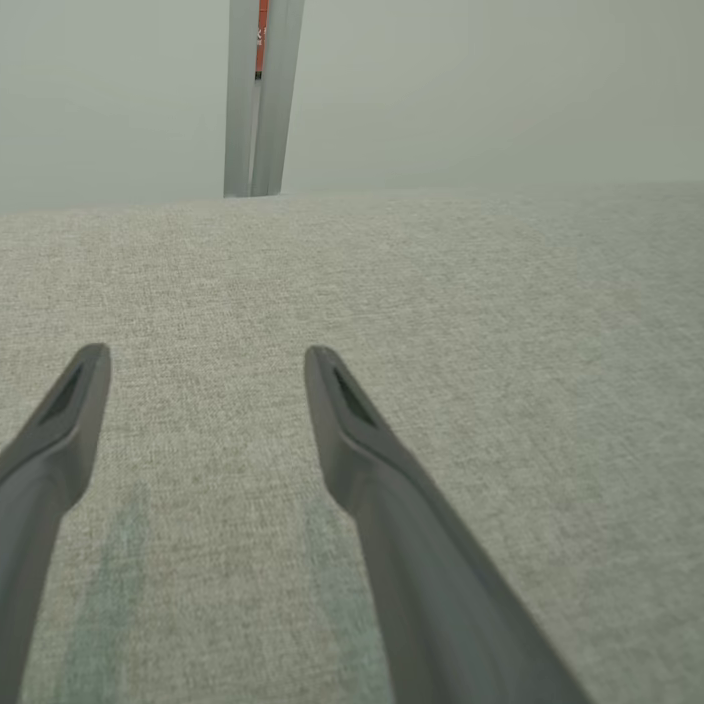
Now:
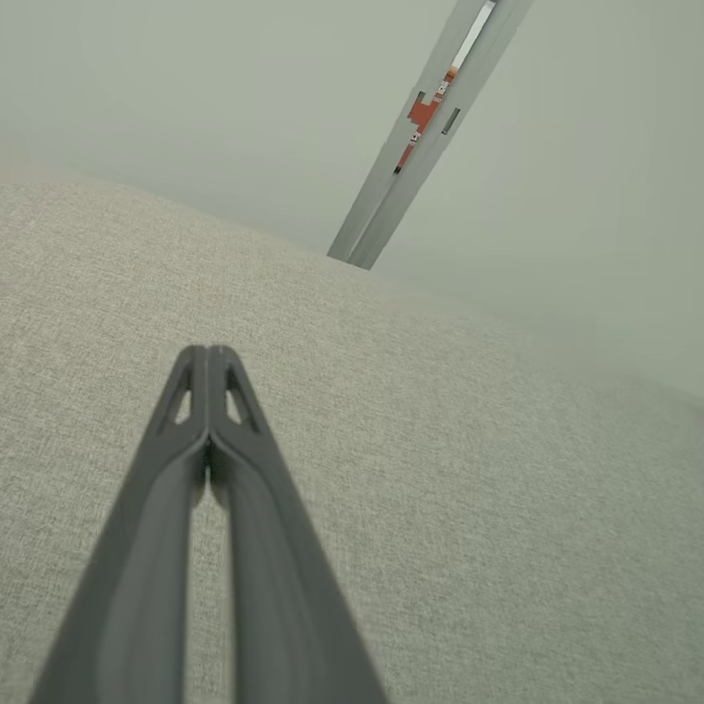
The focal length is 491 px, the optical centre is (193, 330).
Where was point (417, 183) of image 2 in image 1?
[288, 68]
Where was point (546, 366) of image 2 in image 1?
[559, 227]
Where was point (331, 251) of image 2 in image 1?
[227, 191]
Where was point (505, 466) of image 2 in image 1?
[629, 467]
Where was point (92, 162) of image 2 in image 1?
out of view
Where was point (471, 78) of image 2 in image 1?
out of view
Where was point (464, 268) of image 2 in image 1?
[384, 146]
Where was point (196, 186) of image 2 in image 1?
[34, 183]
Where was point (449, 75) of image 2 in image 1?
out of view
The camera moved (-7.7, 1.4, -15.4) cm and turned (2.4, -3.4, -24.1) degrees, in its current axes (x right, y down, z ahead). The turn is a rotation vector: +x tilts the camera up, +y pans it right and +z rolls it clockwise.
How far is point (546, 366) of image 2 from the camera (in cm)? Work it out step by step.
Match in image 1: (559, 227)
Lens distortion: small
Corrected for the turn = (559, 227) rotated by (-2.4, 3.4, 24.1) degrees = (612, 415)
Parallax in x = 612 − 546 = 66 px
Pixels from centre = 612 − 193 = 419 px
Depth = (focal length × move right − pixels from centre × move ahead) ÷ parallax = (491 × (-7.7) − 419 × (-15.4)) ÷ 66 = (-3780.7 − (-6452.6)) ÷ 66 = 2671.9 ÷ 66 = 40.5 cm
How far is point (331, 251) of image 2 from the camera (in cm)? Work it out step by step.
Match in image 1: (227, 191)
Lens distortion: small
Corrected for the turn = (227, 191) rotated by (-2.4, 3.4, 24.1) degrees = (305, 243)
Parallax in x = 305 − 331 = -26 px
Pixels from centre = 305 − 193 = 112 px
Depth = (focal length × move right − pixels from centre × move ahead) ÷ parallax = (491 × (-7.7) − 112 × (-15.4)) ÷ (-26) = (-3780.7 − (-1724.8)) ÷ (-26) = -2055.9 ÷ (-26) = 79.1 cm
